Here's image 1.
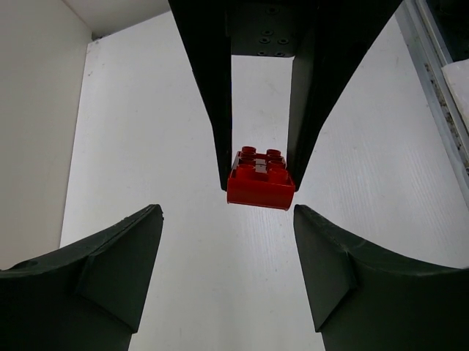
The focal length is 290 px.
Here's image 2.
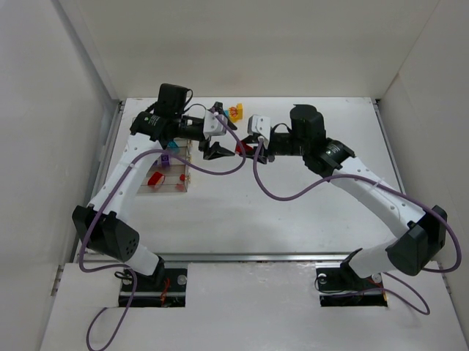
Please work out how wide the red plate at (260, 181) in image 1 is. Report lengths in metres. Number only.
0.031
